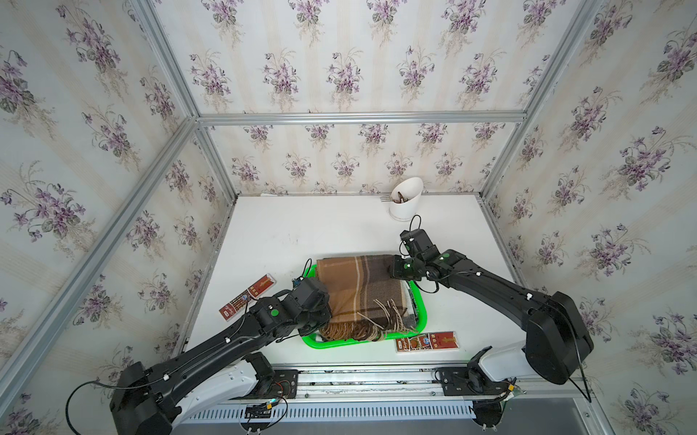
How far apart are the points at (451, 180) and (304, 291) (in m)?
0.93
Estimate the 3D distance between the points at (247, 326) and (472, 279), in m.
0.46
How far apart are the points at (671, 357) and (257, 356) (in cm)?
93.4
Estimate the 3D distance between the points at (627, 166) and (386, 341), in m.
0.75
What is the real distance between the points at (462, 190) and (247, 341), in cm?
113.9
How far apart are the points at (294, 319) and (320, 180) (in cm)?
75.4
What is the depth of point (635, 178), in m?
0.64
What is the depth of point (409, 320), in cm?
77.8
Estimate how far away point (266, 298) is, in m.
0.57
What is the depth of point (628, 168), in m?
0.66
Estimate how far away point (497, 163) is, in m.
1.15
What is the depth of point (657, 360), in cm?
59.3
